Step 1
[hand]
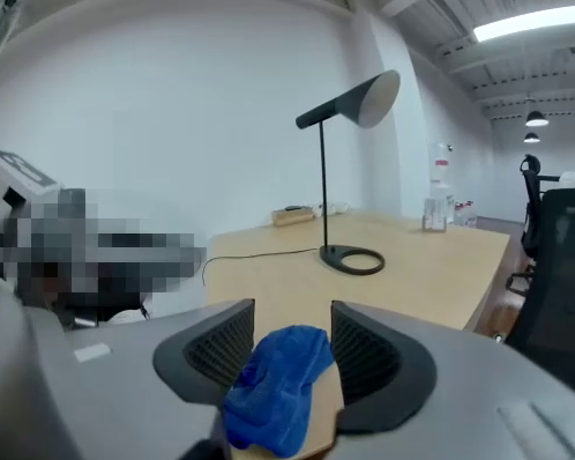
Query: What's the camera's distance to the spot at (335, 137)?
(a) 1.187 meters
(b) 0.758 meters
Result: a
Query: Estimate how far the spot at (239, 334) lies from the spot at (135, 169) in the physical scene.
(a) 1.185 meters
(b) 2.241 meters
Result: a
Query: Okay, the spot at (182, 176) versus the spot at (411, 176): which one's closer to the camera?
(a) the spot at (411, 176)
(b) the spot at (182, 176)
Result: b
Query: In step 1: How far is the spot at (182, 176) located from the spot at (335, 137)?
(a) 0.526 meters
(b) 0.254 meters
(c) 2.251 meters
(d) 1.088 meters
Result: d
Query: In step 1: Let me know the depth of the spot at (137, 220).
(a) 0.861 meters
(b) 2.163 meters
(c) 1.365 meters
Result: a
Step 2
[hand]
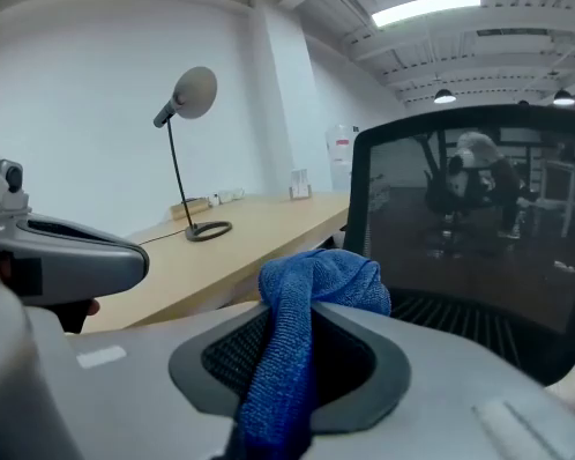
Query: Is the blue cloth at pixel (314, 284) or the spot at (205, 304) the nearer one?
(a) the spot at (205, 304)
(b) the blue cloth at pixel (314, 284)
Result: b
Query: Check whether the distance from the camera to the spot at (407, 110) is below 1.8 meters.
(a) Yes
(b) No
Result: b
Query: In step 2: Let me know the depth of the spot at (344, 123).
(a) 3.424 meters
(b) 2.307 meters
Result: b
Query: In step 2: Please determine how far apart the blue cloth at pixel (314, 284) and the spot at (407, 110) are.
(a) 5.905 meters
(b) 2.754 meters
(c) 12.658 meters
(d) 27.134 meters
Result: a
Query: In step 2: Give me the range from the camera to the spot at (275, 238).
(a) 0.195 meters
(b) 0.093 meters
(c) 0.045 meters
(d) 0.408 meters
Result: d
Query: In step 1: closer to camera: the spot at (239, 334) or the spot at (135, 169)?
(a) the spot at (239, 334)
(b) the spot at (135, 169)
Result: a
